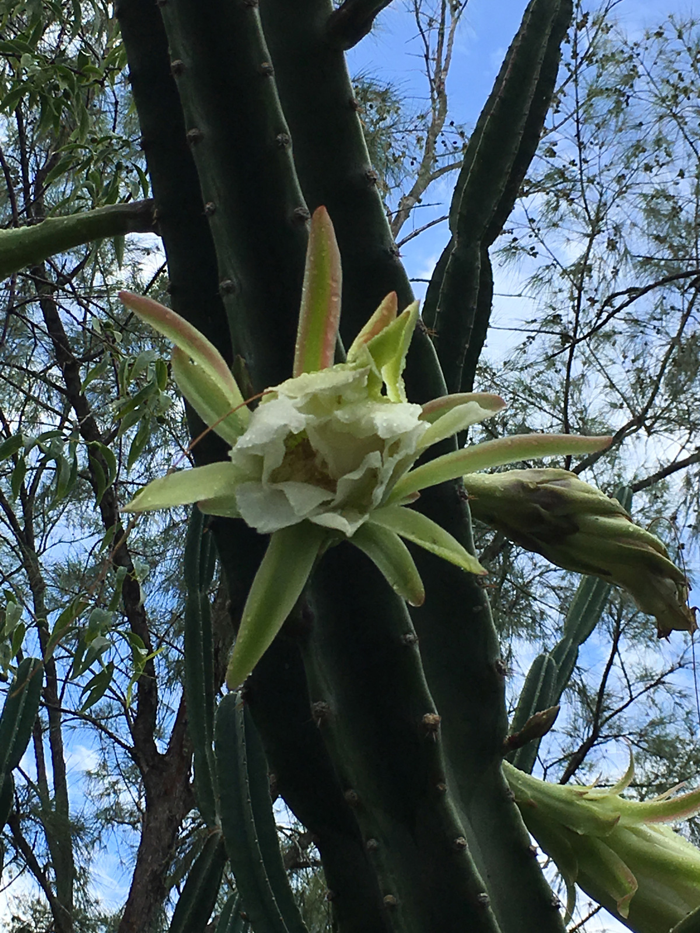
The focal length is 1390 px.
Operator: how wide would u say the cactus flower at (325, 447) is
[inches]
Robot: 5.5 in
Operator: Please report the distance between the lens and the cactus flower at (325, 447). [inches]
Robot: 14.8 in
